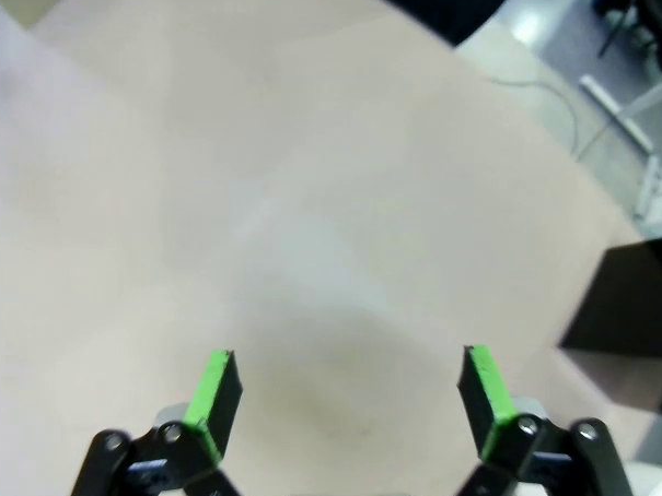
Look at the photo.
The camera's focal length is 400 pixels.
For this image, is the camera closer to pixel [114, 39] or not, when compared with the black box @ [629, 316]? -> nope
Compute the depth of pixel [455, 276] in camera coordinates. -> about 0.304 meters
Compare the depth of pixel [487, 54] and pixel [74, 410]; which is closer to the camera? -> pixel [74, 410]
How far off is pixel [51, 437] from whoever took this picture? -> about 0.246 meters
